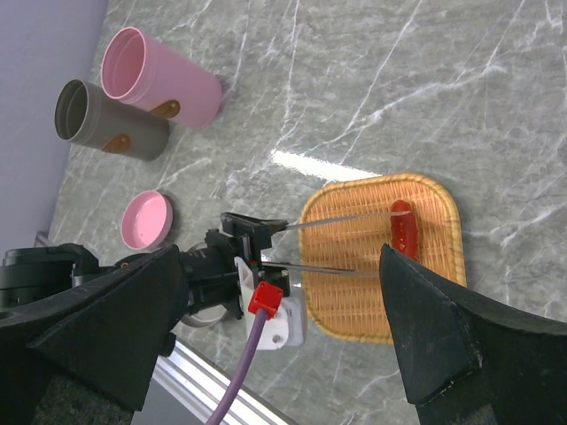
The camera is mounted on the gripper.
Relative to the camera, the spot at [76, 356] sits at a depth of 78 millimeters.
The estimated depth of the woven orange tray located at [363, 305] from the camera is 435 millimeters.
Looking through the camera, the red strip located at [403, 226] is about 396 millimeters away.
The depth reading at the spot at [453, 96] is 415 millimeters.
